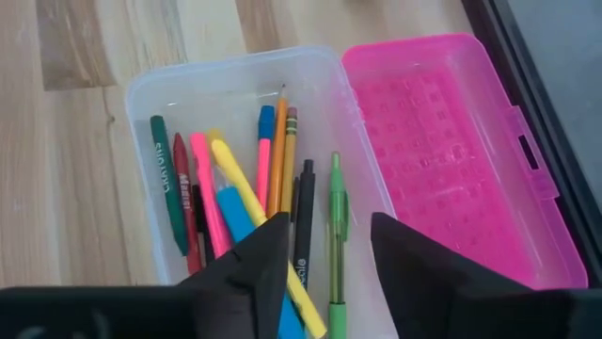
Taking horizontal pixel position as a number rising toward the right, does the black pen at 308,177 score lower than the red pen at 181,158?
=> No
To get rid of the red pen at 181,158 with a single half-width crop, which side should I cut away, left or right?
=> Left
